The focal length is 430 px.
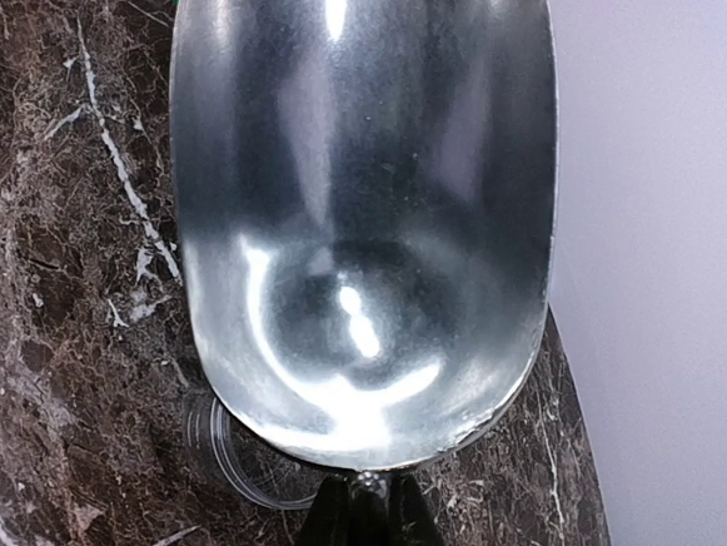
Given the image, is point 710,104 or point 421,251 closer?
point 421,251

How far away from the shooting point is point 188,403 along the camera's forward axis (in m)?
0.22

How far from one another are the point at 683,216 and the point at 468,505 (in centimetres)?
44.1

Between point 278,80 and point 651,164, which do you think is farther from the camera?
point 651,164

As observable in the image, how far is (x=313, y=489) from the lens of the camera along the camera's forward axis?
0.826 ft

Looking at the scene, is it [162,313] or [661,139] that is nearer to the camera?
[162,313]

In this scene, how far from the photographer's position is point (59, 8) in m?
0.22

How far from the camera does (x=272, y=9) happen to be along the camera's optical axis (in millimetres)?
118

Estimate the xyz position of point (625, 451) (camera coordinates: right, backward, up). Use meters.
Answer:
(0.403, -0.538, -0.274)

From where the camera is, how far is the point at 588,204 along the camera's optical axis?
1.758ft

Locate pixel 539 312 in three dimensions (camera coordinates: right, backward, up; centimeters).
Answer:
(5.3, -12.2, -1.2)

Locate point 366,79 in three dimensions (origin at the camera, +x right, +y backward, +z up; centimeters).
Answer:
(0.1, -12.2, 5.9)

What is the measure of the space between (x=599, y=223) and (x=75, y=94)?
1.974 ft

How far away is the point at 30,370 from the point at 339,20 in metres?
0.21

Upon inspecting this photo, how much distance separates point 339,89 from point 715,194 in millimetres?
541

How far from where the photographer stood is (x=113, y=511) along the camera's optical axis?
6.71 inches

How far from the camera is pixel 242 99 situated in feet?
0.41

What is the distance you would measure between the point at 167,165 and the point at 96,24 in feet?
0.44

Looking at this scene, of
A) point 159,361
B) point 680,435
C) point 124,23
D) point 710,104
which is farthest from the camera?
point 680,435

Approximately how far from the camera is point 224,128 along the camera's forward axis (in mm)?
125

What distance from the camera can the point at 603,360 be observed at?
1.809ft

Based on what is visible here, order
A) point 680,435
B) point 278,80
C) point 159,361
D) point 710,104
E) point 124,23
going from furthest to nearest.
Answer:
point 680,435 → point 710,104 → point 124,23 → point 159,361 → point 278,80

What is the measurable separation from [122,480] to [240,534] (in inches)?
3.00
